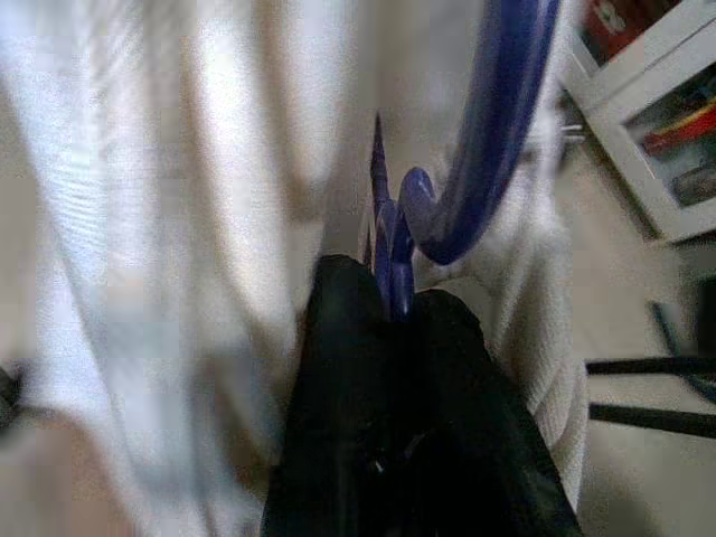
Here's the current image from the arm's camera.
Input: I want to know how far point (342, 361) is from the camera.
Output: 0.060 meters
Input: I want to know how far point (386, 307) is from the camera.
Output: 0.075 meters
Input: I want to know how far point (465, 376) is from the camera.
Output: 0.063 meters
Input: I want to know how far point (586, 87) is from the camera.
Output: 0.981 meters
